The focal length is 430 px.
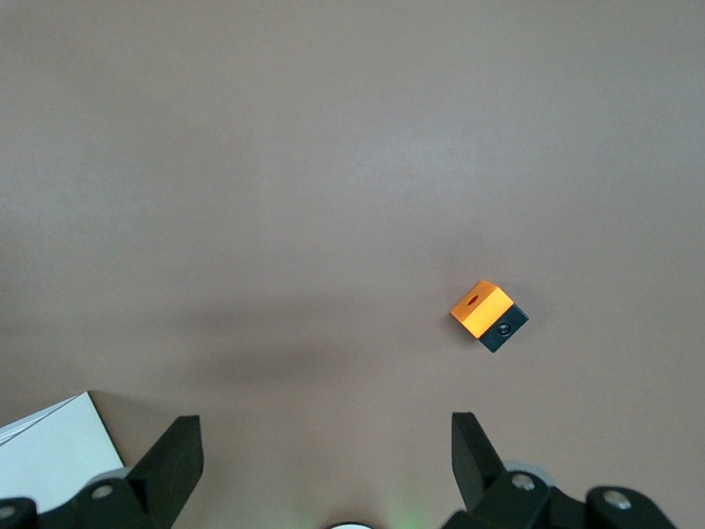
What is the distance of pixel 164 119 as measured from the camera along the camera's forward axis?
629 mm

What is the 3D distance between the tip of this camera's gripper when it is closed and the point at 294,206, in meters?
0.51

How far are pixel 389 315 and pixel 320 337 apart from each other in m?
0.11

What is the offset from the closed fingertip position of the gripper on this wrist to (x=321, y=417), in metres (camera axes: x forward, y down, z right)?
(0.518, 0.182, -0.044)

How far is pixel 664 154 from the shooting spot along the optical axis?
2.084ft

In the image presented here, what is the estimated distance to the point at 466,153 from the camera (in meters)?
0.64

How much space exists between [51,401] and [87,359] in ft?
0.31

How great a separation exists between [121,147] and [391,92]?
1.348ft

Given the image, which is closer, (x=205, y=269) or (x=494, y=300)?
(x=494, y=300)

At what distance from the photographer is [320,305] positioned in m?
0.66

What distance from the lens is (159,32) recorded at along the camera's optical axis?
61.5 cm

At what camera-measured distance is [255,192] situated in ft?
2.10

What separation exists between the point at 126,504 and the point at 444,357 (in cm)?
60.9

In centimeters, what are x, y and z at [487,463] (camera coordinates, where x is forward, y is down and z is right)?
(11.5, 5.4, 3.6)

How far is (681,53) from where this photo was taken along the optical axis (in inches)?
24.35

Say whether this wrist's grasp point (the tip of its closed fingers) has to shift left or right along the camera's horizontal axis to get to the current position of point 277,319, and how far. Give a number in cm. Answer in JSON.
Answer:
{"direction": "left", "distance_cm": 11.1}

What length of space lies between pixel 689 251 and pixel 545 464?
0.40 metres

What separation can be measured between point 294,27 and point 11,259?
1.829ft

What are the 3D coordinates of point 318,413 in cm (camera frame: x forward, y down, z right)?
(68.1, 23.6, -5.8)

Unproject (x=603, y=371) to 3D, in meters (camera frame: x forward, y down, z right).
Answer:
(0.674, 0.169, 0.395)

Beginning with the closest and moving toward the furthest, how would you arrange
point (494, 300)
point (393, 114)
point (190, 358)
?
point (494, 300), point (393, 114), point (190, 358)

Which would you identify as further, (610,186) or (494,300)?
(610,186)

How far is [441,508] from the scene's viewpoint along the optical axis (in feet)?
2.30

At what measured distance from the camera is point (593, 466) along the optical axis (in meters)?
0.69

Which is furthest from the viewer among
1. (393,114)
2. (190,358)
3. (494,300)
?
(190,358)

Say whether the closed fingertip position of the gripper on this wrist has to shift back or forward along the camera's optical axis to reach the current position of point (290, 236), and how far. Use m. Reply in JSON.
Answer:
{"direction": "forward", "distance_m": 0.485}

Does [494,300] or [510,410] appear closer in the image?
[494,300]
